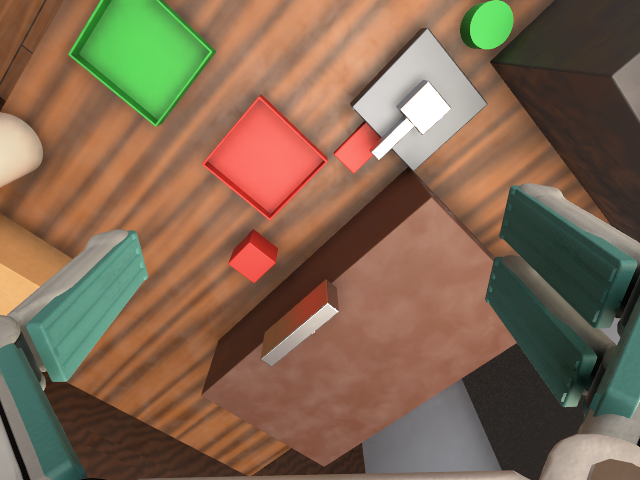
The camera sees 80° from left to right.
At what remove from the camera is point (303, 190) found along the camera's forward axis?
21.62 inches

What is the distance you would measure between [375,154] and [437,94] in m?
0.097

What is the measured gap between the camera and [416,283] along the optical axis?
482mm

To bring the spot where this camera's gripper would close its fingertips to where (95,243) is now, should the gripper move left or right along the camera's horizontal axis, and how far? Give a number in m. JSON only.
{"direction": "left", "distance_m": 0.068}

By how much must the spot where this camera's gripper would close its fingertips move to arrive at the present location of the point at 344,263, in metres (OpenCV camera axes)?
(0.031, 0.027, 0.358)

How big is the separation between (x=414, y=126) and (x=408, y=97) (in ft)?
0.111

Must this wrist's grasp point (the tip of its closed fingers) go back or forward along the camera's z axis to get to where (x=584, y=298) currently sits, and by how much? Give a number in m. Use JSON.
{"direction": "back", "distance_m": 0.042}

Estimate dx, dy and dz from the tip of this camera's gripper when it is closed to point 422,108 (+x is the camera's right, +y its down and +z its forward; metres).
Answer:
(0.120, -0.157, 0.314)

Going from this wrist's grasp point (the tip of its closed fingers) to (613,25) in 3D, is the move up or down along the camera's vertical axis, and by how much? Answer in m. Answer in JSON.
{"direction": "up", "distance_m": 0.183}

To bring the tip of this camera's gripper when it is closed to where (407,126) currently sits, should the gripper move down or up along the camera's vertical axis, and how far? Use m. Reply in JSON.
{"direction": "up", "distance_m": 0.140}

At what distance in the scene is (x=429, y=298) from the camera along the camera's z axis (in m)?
0.493

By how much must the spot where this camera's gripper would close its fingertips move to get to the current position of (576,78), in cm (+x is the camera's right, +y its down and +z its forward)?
(21.8, -14.1, 19.3)

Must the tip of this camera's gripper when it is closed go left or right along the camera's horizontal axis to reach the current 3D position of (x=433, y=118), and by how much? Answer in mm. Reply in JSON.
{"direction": "right", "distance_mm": 134}

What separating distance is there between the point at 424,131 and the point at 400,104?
0.043 meters

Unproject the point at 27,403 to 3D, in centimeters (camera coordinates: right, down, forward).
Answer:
(-5.0, 2.8, 6.5)

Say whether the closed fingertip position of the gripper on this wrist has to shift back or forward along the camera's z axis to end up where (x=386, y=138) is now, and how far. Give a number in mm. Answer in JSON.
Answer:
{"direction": "forward", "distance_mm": 333}

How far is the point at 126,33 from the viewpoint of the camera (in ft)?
1.475

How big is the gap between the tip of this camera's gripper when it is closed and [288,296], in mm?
439

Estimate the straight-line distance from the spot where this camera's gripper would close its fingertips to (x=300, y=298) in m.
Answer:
0.400

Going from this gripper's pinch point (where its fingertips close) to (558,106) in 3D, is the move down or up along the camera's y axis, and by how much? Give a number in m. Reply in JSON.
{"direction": "up", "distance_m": 0.144}
